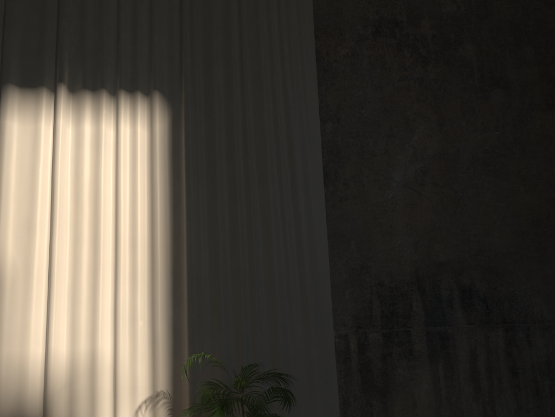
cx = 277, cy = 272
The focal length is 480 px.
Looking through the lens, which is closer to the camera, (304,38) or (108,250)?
(108,250)

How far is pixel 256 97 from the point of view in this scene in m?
5.71

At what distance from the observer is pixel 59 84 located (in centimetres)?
528

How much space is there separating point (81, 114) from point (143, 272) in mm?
1931

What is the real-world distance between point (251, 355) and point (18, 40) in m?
4.39

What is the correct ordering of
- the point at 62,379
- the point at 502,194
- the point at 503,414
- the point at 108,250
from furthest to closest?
the point at 502,194 → the point at 503,414 → the point at 108,250 → the point at 62,379

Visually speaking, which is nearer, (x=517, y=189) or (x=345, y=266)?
(x=345, y=266)

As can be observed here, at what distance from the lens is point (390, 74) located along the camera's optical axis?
6202mm

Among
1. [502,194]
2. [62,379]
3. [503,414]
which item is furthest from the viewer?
[502,194]

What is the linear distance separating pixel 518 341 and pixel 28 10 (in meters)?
6.96

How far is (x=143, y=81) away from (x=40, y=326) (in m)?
2.97

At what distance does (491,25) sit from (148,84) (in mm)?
4735

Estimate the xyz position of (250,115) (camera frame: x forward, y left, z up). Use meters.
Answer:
(5.66, 0.33, 1.86)

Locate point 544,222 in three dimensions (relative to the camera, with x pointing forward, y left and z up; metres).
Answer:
(6.16, -3.46, 0.65)

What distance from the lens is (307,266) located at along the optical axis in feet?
17.7

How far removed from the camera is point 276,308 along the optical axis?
207 inches

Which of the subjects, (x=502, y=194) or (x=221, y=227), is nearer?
(x=221, y=227)

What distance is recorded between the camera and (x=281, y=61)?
5.84m

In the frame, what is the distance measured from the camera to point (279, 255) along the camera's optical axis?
5375 millimetres

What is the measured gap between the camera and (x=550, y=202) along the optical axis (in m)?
6.22

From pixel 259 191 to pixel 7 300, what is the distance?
2.90m

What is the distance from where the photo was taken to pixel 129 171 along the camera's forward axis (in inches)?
209

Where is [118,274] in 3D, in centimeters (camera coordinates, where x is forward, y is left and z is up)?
(506, 168, -2)
